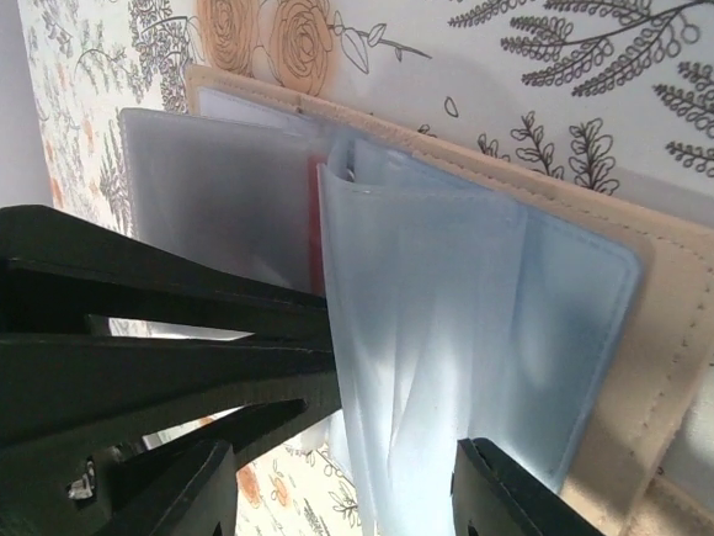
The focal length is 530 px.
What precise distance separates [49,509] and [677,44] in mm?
120

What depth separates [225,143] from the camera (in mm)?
131

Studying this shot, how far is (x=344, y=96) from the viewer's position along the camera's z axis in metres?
0.124

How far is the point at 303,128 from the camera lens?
5.26 inches

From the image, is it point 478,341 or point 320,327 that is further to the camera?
point 320,327

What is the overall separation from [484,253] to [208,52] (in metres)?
0.125

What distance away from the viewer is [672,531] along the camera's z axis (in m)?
0.085

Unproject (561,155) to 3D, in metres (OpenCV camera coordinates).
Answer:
(0.032, -0.018, 0.085)

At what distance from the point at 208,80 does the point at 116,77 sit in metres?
0.110

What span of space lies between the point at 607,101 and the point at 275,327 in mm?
86

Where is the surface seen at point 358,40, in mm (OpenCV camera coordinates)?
(0, -49, 115)

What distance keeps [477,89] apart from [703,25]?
3.5cm

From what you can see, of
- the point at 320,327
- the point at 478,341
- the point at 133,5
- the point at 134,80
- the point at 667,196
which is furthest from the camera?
the point at 134,80

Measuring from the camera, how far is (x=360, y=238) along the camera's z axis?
0.340ft

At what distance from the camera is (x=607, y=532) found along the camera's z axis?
9.5cm

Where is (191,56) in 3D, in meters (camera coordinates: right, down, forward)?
(-0.058, -0.074, 0.183)

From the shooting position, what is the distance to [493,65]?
0.091m

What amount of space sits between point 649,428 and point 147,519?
75 mm

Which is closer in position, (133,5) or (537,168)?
(537,168)

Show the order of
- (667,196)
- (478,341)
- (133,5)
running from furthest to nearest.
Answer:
(133,5) → (478,341) → (667,196)

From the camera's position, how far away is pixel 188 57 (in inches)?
7.27

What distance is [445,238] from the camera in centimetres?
9.7

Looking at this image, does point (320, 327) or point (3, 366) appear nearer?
point (3, 366)
